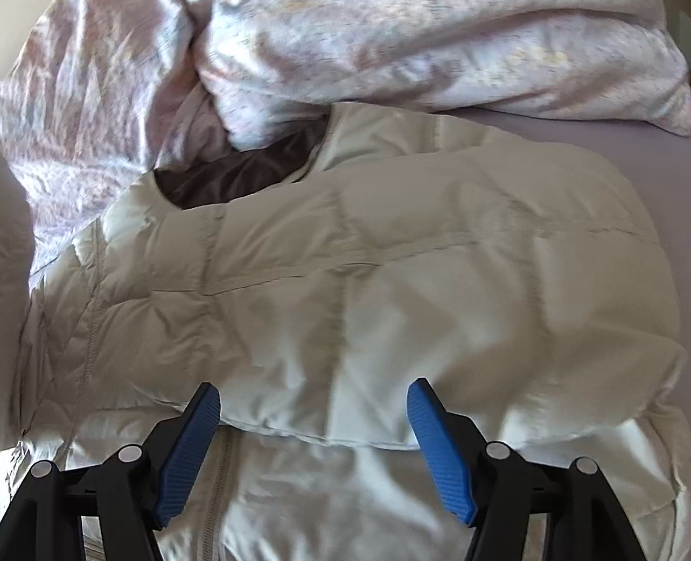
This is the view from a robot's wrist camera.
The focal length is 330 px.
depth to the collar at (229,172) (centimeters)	27.0
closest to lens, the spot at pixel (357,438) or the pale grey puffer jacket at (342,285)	spot at pixel (357,438)
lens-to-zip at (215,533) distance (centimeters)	11.3
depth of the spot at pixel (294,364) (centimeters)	15.3
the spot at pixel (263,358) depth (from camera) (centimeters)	15.9
